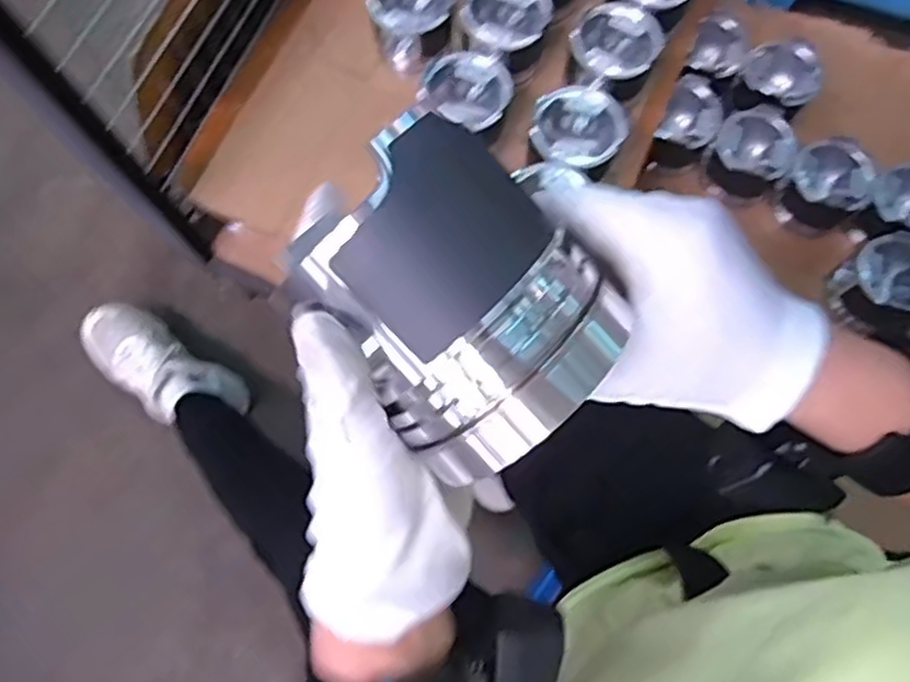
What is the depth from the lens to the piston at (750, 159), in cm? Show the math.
Opposite edges: (705, 154), (797, 154)
Real size across the view ≈ 11.8 cm
Size in pixels = 797 − 705 = 92 px
Focal length ≈ 720 px
Depth = focal length × real size / size in pixels = 720 × 11.8 / 92 = 92.3 cm
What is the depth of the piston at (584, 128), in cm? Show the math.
Opposite edges: (528, 131), (629, 131)
Real size across the view ≈ 11.1 cm
Size in pixels = 629 − 528 = 101 px
Depth = focal length × real size / size in pixels = 720 × 11.1 / 101 = 79.1 cm
